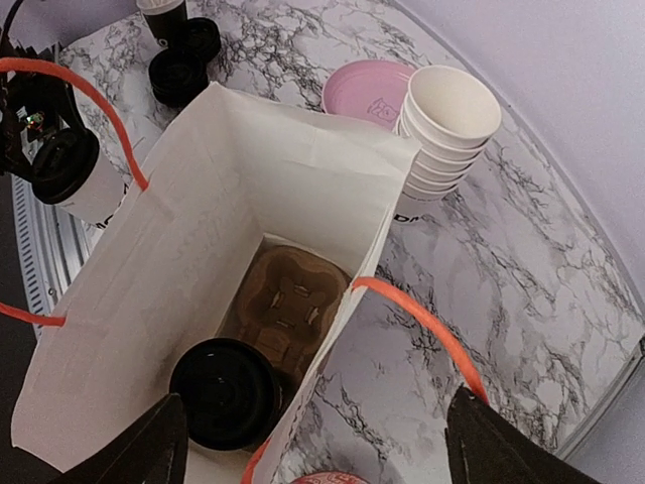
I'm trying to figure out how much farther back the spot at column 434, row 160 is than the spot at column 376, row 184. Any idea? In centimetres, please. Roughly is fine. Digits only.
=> 10
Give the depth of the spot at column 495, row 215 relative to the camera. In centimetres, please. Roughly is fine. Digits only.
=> 45
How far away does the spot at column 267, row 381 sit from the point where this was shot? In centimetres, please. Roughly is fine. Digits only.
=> 24
